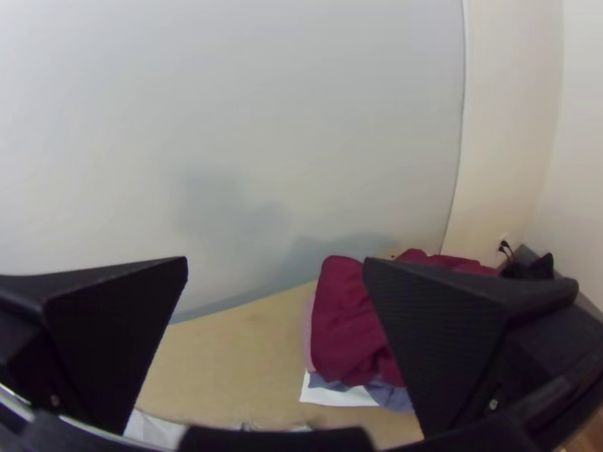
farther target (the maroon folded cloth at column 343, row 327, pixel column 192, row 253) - pixel column 192, row 253
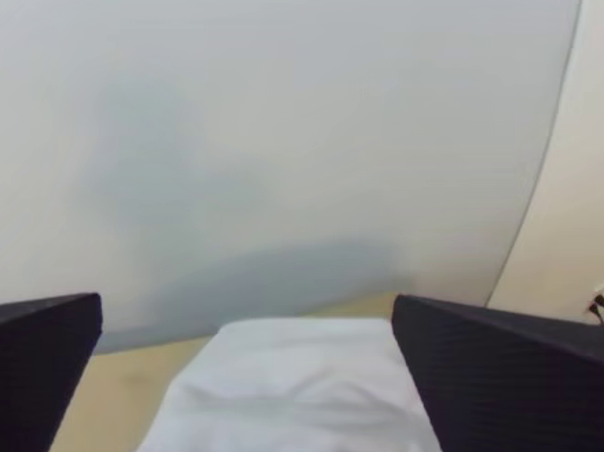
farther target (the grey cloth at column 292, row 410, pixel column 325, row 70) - pixel column 325, row 70
